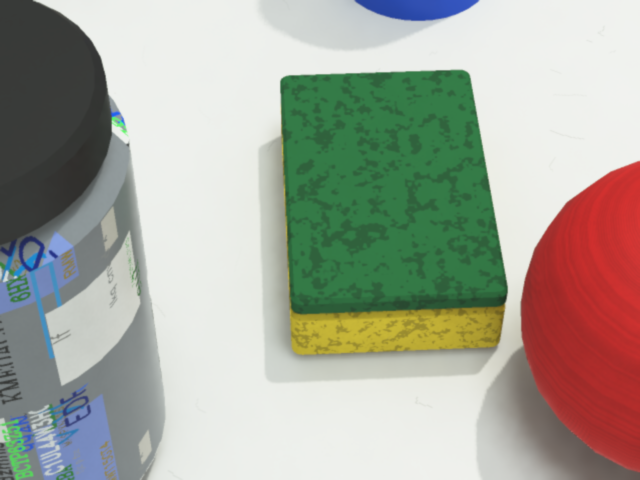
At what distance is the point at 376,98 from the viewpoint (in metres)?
0.416

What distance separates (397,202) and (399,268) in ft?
0.077

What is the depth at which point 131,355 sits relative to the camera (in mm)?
321

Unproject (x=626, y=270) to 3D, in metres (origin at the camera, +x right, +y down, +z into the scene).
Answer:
(0.068, 0.007, 0.318)

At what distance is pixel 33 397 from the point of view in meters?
0.301

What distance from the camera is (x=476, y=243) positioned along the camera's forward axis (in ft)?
1.245

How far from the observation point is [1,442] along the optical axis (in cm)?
30.9

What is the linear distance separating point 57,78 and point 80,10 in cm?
20.6

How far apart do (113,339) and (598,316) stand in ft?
0.352

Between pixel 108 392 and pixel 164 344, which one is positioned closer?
pixel 108 392

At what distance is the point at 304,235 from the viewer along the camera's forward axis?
1.251 feet

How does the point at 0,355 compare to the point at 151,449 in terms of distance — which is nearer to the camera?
the point at 0,355

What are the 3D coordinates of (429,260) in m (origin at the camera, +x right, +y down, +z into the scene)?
(0.029, 0.005, 0.376)

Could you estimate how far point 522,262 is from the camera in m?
0.407

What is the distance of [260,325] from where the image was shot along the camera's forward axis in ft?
1.287

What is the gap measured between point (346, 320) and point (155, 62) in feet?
0.438

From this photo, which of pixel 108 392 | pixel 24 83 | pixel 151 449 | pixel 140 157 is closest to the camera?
pixel 24 83
